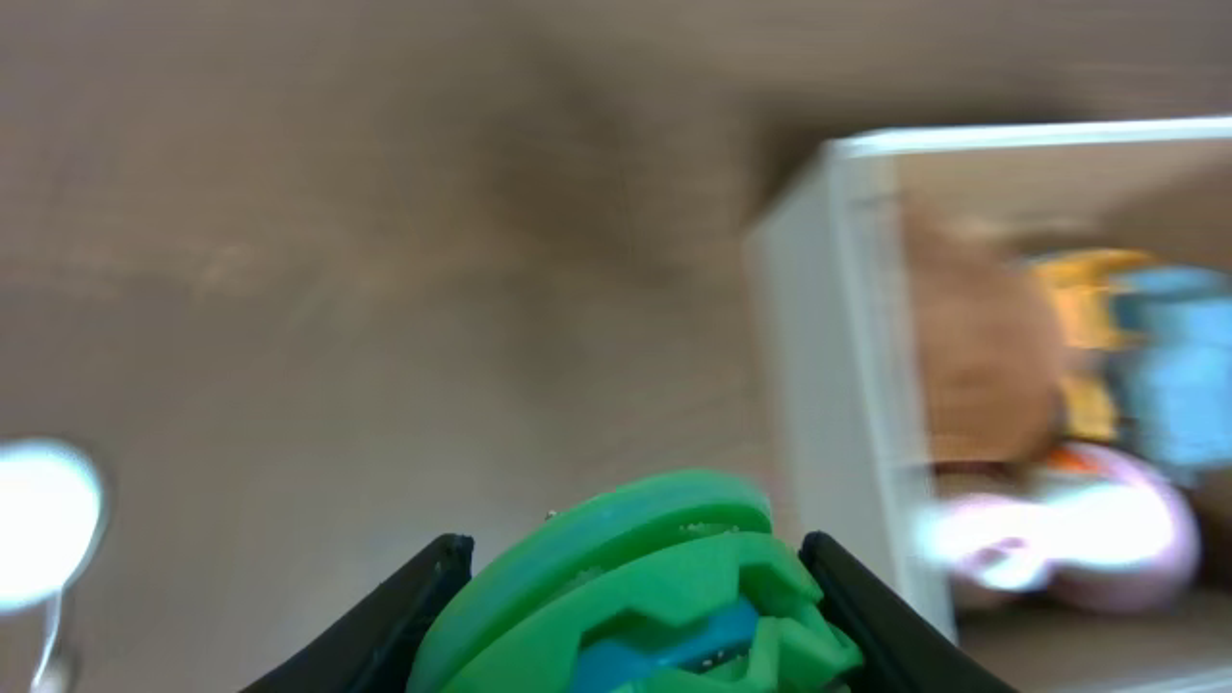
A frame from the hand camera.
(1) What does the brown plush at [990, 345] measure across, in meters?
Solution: 0.051
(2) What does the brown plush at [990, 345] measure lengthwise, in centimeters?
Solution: 8.5
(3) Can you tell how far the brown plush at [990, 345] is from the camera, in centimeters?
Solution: 21.5
